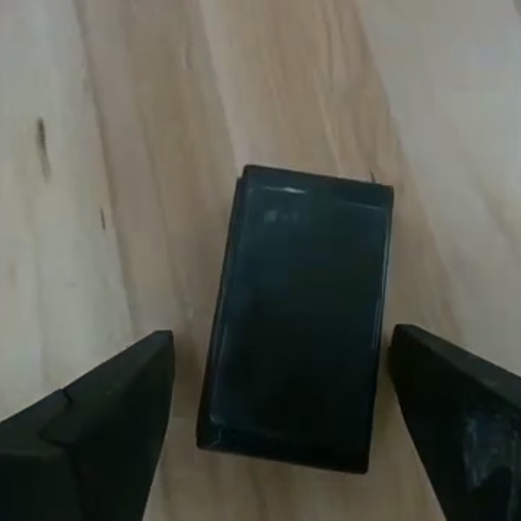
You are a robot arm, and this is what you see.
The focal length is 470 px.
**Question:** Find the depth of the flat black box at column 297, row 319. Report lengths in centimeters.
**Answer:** 9.5 cm

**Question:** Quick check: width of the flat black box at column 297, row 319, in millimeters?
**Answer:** 33 mm

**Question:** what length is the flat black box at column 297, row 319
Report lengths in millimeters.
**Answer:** 59 mm

